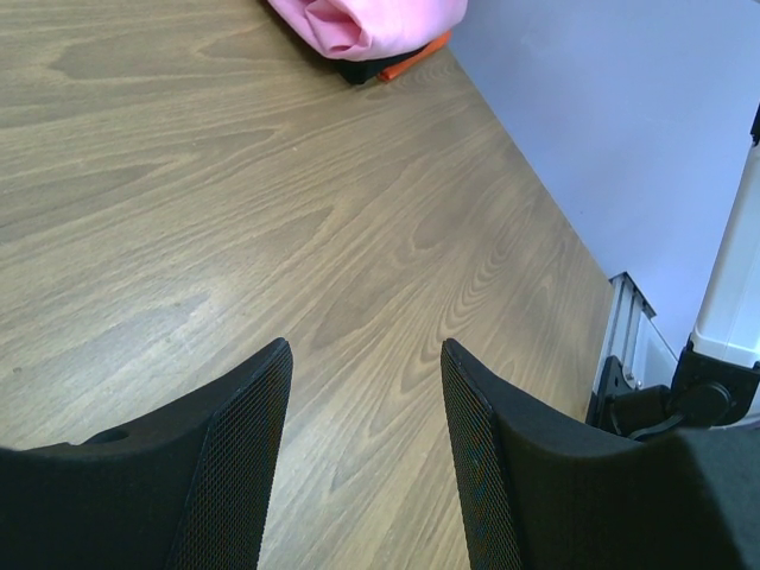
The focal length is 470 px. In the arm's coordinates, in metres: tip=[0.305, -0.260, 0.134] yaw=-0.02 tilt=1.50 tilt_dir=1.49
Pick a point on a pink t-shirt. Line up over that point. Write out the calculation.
Pink t-shirt: pixel (368, 24)
Where the gripper would land: (211, 434)
Error right in the image ≈ 0.037 m
Error up in the image ≈ 0.335 m
Image right, in the arm's axes = (cos(yaw), sin(yaw)) = (cos(-0.02), sin(-0.02)) = (1.000, -0.020)
Image up, in the arm's axes = (-sin(yaw), cos(yaw)) = (0.020, 1.000)
Move = error right · image right + error up · image up = 0.037 · (1.000, -0.020) + 0.335 · (0.020, 1.000) = (0.044, 0.334) m
Target = tip + move = (0.305, -0.260) + (0.044, 0.334) = (0.349, 0.074) m
Length of the move = √(0.044² + 0.334²) = 0.337 m
Already lined up (within 0.02 m)? 0.337 ≥ 0.02, so no
